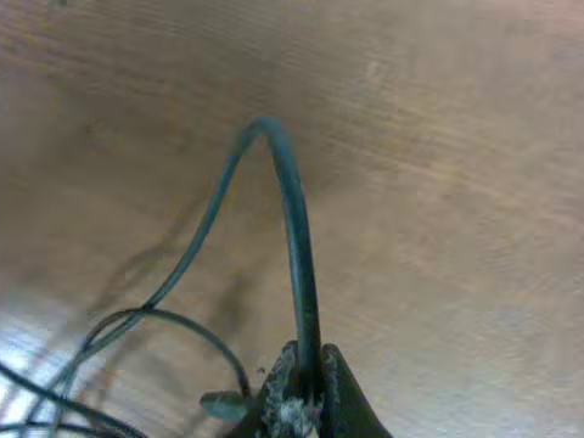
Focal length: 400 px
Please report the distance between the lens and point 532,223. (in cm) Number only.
17.4
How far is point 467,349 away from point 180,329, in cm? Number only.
13.6
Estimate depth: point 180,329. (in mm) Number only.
198
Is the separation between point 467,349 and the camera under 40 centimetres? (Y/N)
Y
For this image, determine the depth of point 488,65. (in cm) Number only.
18.8
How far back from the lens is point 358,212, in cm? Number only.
18.9
